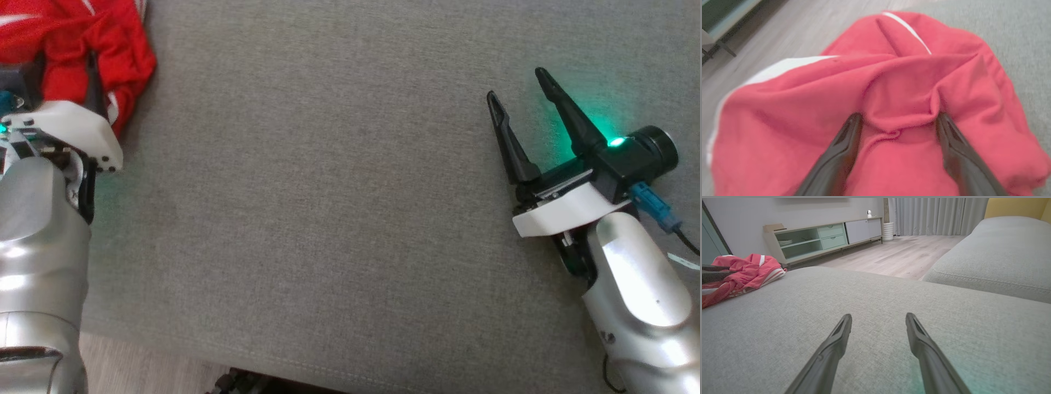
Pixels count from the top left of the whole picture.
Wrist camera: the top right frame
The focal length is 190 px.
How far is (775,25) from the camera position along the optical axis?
144.6 cm

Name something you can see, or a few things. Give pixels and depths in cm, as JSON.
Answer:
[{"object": "garment", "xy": [898, 84], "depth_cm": 10.0}]

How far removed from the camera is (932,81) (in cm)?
10.0

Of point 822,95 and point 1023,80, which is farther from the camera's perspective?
point 1023,80

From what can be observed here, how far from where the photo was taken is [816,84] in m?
0.102

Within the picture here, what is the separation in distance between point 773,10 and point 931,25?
1.881 metres

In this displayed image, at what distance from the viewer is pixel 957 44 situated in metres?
0.121

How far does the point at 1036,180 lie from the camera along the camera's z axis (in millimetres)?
70

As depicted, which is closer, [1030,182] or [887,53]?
[1030,182]

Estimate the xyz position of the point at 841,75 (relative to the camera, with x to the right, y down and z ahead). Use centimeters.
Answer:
(-1.8, -1.1, 10.1)

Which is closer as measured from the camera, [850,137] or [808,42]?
[850,137]

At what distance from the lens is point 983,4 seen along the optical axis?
0.217 m

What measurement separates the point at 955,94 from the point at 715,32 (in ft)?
5.319

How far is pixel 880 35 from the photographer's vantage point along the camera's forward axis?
0.407 ft

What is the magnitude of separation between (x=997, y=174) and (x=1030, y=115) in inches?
2.89

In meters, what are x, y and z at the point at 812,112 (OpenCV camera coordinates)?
(-0.033, 0.008, 0.105)

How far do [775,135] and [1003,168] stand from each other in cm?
11.2

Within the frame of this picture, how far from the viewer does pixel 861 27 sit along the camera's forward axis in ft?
0.428
